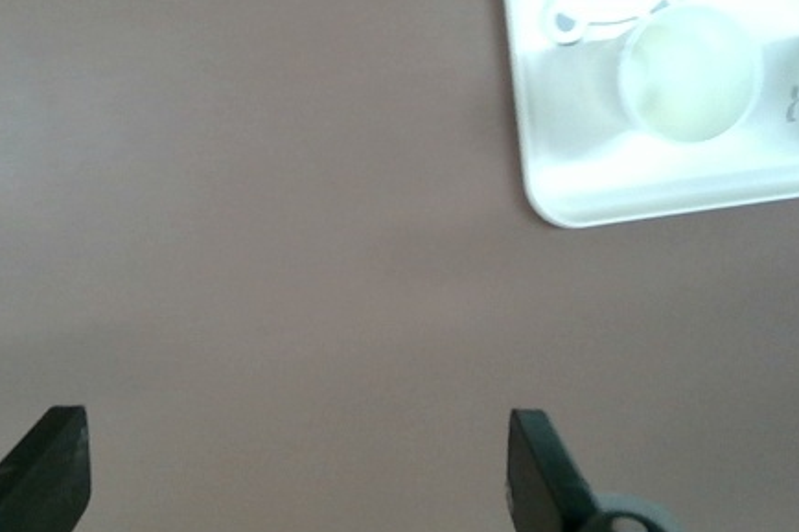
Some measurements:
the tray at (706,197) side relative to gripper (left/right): right
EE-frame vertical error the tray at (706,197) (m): 0.022 up
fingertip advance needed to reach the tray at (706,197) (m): 0.304
